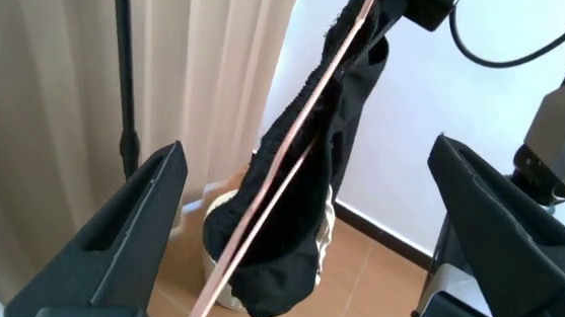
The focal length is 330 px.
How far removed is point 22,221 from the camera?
2.509 ft

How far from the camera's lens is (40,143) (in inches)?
25.94

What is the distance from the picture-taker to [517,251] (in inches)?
4.15

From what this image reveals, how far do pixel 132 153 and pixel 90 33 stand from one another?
25.6cm

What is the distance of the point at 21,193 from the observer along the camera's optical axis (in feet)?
2.350

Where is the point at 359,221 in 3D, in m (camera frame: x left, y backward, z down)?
(-0.384, -1.648, 0.315)

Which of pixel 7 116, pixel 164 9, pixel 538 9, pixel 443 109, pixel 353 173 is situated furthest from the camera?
pixel 353 173

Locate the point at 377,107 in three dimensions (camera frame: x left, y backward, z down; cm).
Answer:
(-38.3, -133.7, -20.5)

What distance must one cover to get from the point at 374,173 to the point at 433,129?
1.066ft

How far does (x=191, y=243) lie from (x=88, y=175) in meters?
0.682

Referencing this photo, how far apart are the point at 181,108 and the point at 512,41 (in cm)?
105.5

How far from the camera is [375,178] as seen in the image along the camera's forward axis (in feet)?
4.892

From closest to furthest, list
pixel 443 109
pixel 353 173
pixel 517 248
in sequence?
1. pixel 517 248
2. pixel 443 109
3. pixel 353 173

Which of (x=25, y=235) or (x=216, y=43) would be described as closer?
(x=25, y=235)

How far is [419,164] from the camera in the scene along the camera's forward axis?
1359 millimetres

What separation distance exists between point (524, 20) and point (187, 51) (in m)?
1.004

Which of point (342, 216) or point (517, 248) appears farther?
point (342, 216)

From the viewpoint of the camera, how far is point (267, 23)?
1.214 m

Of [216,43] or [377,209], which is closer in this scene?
[216,43]

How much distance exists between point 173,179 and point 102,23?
644mm

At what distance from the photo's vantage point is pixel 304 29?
133.3 centimetres

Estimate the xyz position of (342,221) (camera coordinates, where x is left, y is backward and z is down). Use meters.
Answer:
(-0.313, -1.737, 0.331)

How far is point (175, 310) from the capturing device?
3.900 feet
